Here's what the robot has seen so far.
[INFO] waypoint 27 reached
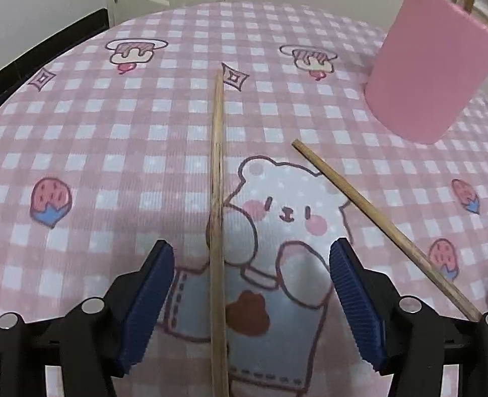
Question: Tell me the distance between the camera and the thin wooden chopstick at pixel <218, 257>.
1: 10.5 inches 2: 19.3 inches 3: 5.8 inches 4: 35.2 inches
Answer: 3

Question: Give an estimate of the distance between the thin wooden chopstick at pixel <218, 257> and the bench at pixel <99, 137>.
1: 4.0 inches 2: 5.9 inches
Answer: 1

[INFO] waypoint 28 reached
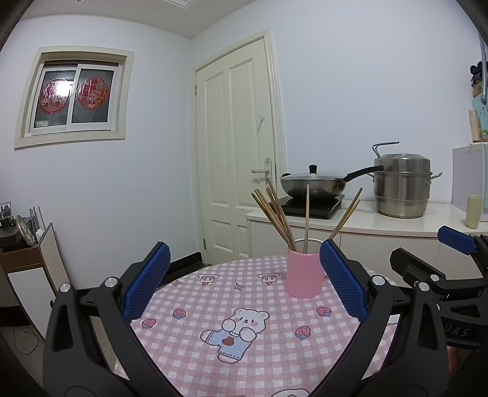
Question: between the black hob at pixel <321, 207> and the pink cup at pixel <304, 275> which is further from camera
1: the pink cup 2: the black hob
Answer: 2

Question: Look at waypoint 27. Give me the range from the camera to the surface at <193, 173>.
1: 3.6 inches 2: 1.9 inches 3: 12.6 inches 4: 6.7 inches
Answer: 4

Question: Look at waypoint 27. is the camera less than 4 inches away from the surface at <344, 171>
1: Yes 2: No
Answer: 2

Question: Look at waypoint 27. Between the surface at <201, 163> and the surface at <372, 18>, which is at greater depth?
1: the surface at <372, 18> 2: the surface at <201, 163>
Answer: 1

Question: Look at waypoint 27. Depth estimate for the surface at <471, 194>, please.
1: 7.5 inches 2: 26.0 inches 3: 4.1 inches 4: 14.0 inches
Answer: 1

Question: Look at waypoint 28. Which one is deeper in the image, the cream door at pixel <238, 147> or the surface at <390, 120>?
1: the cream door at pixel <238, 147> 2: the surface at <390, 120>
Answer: 1

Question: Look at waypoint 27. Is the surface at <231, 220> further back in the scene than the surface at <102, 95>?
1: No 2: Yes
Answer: 1

